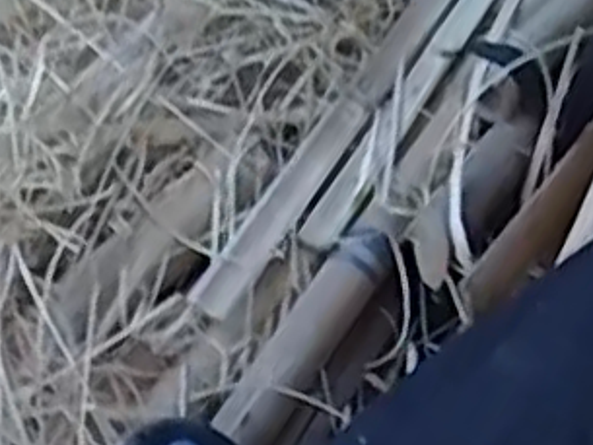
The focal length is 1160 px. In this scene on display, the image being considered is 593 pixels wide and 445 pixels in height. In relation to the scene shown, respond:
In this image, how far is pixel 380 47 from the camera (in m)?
0.958

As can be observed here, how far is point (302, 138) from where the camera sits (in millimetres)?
890

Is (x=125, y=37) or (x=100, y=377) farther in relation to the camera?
(x=125, y=37)

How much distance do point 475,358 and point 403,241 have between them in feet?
0.761

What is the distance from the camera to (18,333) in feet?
2.401

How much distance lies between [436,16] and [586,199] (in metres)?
0.297

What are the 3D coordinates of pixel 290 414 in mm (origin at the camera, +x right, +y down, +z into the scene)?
(-4, 123, 739)

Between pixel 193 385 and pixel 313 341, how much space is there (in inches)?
3.34

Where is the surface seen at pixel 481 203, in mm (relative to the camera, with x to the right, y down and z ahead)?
(133, -14, 837)

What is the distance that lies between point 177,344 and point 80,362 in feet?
0.233

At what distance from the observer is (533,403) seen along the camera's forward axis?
0.491 m

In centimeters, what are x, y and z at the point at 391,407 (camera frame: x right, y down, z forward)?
(5.1, 9.8, 61.4)

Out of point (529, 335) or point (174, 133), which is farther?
point (174, 133)

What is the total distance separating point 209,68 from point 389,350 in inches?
10.09

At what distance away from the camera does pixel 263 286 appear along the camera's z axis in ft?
2.574

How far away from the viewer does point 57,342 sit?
72.6cm

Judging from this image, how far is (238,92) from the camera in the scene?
885mm

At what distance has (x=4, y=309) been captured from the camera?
744 millimetres

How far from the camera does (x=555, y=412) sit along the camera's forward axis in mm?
471

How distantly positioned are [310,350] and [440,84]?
25.9cm

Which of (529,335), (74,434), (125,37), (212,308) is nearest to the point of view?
(529,335)

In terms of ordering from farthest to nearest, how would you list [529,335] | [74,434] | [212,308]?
[212,308]
[74,434]
[529,335]

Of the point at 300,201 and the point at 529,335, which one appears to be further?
the point at 300,201
